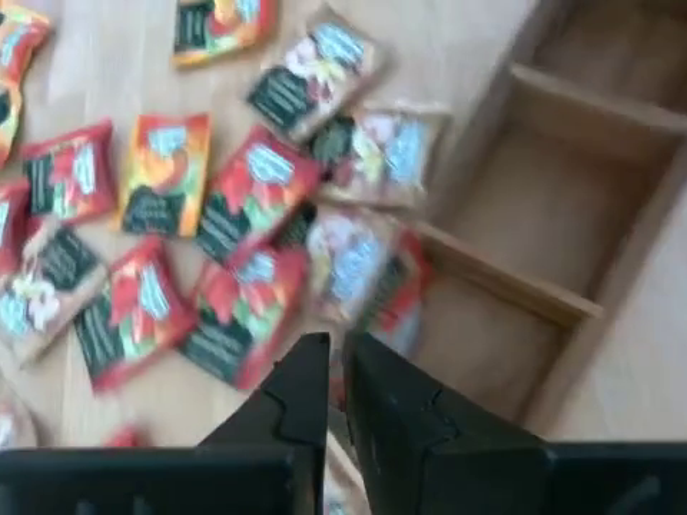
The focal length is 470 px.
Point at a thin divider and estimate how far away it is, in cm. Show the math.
Position in the image: (546, 299)
Endpoints: (429, 243), (585, 318)
Size in pixels = √((585 - 429)² + (318 - 243)²) = 173 px
Actual size ≈ 7.2 cm
Distance from the camera = focal length · actual size / size in pixels = 470 · 7.2 / 173 = 19.6 cm
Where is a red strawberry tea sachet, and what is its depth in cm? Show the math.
Position in the image: (262, 186)
Endpoints: (211, 255), (292, 148)
Size in pixels = √((292 - 211)² + (255 - 148)²) = 134 px
Actual size ≈ 7.4 cm
Distance from the camera = focal length · actual size / size in pixels = 470 · 7.4 / 134 = 26.0 cm
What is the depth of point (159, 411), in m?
0.242
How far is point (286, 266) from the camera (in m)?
0.231
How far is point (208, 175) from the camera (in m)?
0.269
